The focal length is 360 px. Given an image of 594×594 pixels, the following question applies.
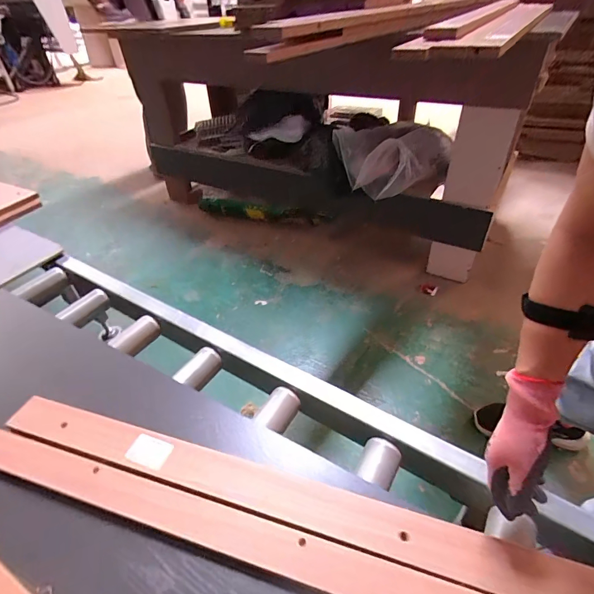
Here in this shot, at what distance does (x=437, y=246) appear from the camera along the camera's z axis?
1.38 meters

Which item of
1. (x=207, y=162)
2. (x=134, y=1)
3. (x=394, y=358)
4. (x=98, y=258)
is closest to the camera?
(x=394, y=358)

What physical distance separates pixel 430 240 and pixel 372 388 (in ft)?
2.19

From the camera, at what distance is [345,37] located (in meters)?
0.88

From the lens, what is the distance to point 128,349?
0.78m

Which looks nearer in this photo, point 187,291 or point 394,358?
point 394,358

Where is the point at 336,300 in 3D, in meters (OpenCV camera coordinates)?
(0.148, 0.012, 1.359)

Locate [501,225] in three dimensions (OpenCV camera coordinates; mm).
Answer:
(995, -347, 1765)

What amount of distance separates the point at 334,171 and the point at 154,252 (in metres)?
0.91

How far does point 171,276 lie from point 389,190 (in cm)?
92.9

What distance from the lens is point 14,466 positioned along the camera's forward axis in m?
0.55

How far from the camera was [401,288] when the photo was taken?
1.46m

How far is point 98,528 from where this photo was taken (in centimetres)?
48.9

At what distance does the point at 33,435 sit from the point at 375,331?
3.098 ft

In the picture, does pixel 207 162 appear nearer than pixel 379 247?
No

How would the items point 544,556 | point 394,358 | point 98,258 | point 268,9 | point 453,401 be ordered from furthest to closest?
point 98,258 > point 268,9 > point 394,358 > point 453,401 > point 544,556

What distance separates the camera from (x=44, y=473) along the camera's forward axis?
543 mm

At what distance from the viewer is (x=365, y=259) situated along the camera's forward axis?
1.49 metres

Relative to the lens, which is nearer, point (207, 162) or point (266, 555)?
point (266, 555)

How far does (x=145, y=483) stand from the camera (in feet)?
1.69

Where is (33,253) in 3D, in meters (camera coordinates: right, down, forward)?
(-0.867, -0.142, 1.191)

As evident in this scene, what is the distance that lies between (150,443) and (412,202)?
1.22 metres

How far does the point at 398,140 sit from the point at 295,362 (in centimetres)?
83.5
